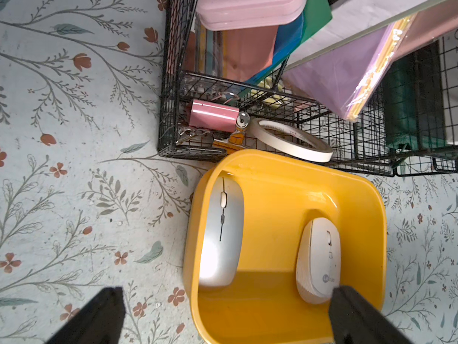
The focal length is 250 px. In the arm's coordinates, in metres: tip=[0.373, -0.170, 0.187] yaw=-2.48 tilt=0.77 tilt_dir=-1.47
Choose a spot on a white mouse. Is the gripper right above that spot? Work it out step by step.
White mouse: at (319, 247)
Spot straight below the gripper: (143, 237)
Offset right in the picture ≈ 0.205 m
Offset up in the picture ≈ -0.022 m
Picture right, in the arm's axes = (cos(yaw), sin(yaw)) = (cos(-2.48), sin(-2.48)) = (-0.789, -0.614)
Picture up, in the arm's axes = (-sin(yaw), cos(yaw)) = (0.614, -0.789)
Move = offset right × picture right + offset up × picture up = 0.205 × (-0.789, -0.614) + (-0.022) × (0.614, -0.789) = (-0.175, -0.109) m
Goal = tip + move = (0.373, -0.170) + (-0.175, -0.109) = (0.198, -0.279) m
Length of the move = √((-0.175)² + (-0.109)²) = 0.206 m
Lined up (within 0.02 m)? 0.206 ≥ 0.02, so no
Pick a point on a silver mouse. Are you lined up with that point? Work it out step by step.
Silver mouse: at (225, 216)
Spot straight below the gripper: (143, 237)
Offset right in the picture ≈ 0.073 m
Offset up in the picture ≈ 0.018 m
Picture right, in the arm's axes = (cos(yaw), sin(yaw)) = (cos(-2.48), sin(-2.48)) = (-0.789, -0.614)
Picture up, in the arm's axes = (-sin(yaw), cos(yaw)) = (0.614, -0.789)
Move = offset right × picture right + offset up × picture up = 0.073 × (-0.789, -0.614) + 0.018 × (0.614, -0.789) = (-0.047, -0.059) m
Goal = tip + move = (0.373, -0.170) + (-0.047, -0.059) = (0.326, -0.229) m
Length of the move = √((-0.047)² + (-0.059)²) = 0.075 m
Lined up (within 0.02 m)? 0.075 ≥ 0.02, so no
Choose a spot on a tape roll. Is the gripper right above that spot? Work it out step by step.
Tape roll: at (319, 152)
Spot straight below the gripper: (143, 237)
Offset right in the picture ≈ 0.145 m
Offset up in the picture ≈ 0.076 m
Picture right, in the arm's axes = (cos(yaw), sin(yaw)) = (cos(-2.48), sin(-2.48)) = (-0.789, -0.614)
Picture up, in the arm's axes = (-sin(yaw), cos(yaw)) = (0.614, -0.789)
Move = offset right × picture right + offset up × picture up = 0.145 × (-0.789, -0.614) + 0.076 × (0.614, -0.789) = (-0.068, -0.149) m
Goal = tip + move = (0.373, -0.170) + (-0.068, -0.149) = (0.305, -0.319) m
Length of the move = √((-0.068)² + (-0.149)²) = 0.164 m
Lined up (within 0.02 m)? 0.164 ≥ 0.02, so no
